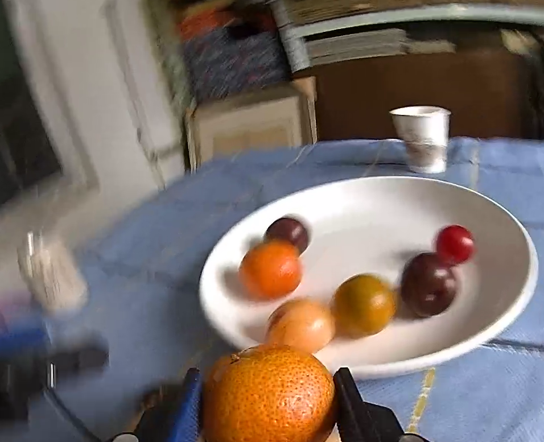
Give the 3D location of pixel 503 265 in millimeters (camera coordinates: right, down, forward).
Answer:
(170, 25, 216)

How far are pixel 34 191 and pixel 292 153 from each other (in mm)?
1162

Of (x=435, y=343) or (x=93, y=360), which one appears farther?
(x=435, y=343)

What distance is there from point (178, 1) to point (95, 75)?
1.982 ft

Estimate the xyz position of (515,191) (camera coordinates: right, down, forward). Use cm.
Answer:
(29.1, -5.0, 34.9)

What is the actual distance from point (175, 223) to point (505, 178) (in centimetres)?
46.2

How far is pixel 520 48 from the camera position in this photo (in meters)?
0.922

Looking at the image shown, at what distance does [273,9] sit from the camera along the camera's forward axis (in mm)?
1486

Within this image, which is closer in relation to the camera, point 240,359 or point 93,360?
point 240,359

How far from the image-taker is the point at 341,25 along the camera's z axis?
46.80 inches

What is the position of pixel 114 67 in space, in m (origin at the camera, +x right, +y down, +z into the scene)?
(-0.697, -0.729, 1.381)

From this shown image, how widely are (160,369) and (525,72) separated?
1.329m

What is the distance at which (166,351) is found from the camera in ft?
0.837

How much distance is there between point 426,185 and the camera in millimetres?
331

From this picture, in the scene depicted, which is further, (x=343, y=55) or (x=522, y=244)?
(x=343, y=55)

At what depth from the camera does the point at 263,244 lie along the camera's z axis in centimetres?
26.4

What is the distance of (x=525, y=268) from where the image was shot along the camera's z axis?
186mm

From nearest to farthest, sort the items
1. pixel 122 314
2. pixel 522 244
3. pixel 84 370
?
pixel 84 370
pixel 522 244
pixel 122 314

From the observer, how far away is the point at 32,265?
32.1cm

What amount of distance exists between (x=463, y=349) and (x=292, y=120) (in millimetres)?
1329

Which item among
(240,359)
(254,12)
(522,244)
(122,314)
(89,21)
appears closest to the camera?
(240,359)

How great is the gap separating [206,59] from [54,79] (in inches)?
29.12

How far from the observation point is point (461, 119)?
109.9 cm
